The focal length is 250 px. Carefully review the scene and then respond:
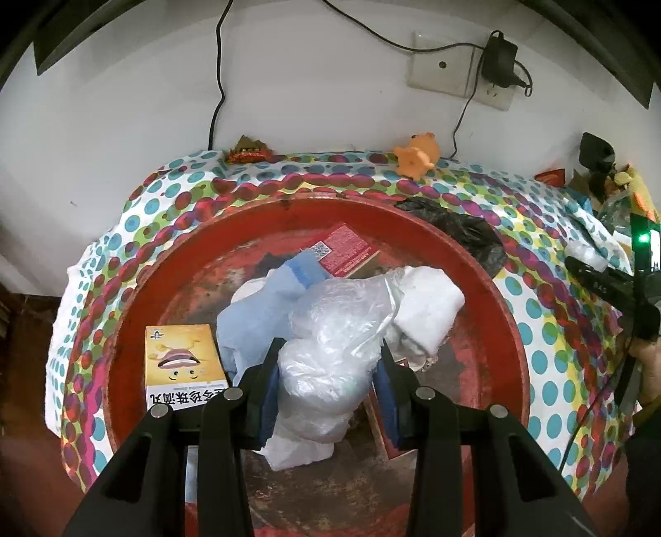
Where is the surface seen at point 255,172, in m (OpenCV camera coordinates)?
(-0.102, -0.148, 0.318)

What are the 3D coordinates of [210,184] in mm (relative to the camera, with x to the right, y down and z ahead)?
(-152, -122, 282)

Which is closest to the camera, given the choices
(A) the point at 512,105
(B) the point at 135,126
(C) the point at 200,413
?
(C) the point at 200,413

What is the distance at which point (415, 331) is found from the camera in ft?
0.500

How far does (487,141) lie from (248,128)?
38.0 cm

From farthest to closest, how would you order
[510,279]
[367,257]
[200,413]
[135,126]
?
[135,126] → [510,279] → [367,257] → [200,413]

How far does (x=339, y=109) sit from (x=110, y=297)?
0.379 meters

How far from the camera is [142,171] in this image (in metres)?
0.344

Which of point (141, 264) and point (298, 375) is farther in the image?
point (141, 264)

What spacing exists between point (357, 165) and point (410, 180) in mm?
76

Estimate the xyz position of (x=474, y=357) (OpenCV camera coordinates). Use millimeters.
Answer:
(123, 65, 182)

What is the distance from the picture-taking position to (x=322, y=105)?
0.958ft

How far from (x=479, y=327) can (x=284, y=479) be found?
0.635 feet

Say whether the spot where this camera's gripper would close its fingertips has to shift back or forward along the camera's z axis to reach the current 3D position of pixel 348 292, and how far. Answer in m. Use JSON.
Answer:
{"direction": "back", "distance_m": 0.025}

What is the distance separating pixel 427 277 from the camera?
16.5 cm

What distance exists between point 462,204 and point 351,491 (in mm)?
333

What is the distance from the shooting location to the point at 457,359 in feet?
0.599

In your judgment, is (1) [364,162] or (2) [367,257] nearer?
(2) [367,257]

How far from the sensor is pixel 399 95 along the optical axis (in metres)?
0.273

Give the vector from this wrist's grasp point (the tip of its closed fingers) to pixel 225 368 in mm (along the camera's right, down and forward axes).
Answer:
(-64, 19, 10)

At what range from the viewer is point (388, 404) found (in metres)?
0.076

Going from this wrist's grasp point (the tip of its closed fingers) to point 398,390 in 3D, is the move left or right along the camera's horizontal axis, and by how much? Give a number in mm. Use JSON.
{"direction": "right", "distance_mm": 23}

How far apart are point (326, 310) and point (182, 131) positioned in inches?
15.35

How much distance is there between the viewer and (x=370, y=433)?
154 mm

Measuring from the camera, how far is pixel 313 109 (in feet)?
0.971

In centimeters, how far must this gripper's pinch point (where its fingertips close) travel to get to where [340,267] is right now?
6.5

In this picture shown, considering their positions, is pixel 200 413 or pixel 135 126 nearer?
pixel 200 413
